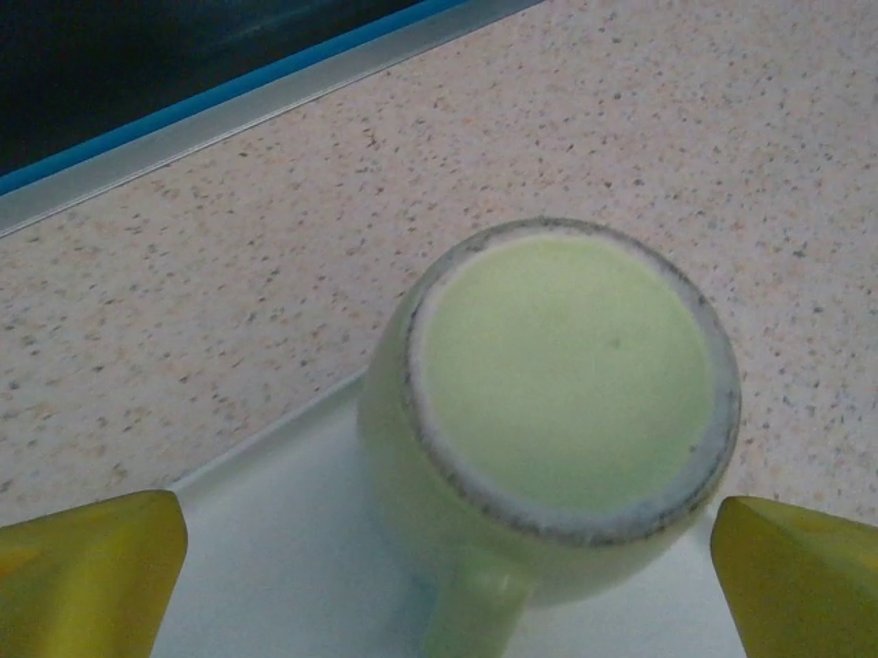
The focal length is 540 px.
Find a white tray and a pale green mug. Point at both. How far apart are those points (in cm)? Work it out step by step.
White tray: pixel (291, 575), depth ≈ 16.5 cm
Pale green mug: pixel (519, 501), depth ≈ 7.8 cm
Offset across the image ≈ 7.7 cm
Depth offset = 16.5 - 7.8 = 8.7 cm
Straight-line distance = √(offset across the image² + depth offset²) = √(7.7² + 8.7²) = 11.6 cm
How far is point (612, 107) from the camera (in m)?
0.256
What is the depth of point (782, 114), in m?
0.260
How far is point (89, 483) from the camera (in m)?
0.176
